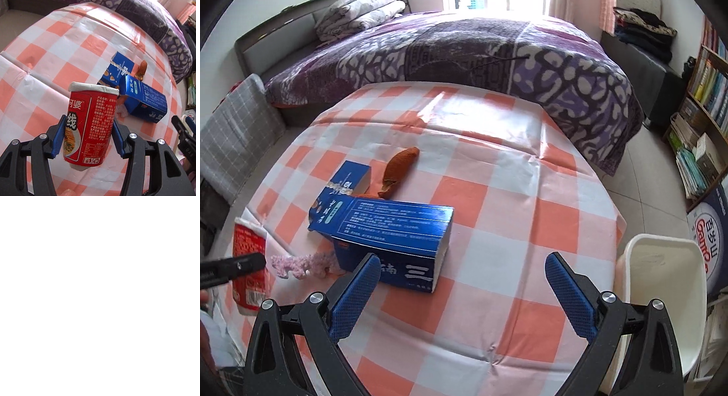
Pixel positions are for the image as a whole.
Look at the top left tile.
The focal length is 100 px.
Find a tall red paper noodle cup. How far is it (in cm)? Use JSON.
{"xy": [89, 124], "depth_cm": 8.9}
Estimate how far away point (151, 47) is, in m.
0.301
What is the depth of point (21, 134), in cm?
14.5
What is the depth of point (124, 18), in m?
0.324
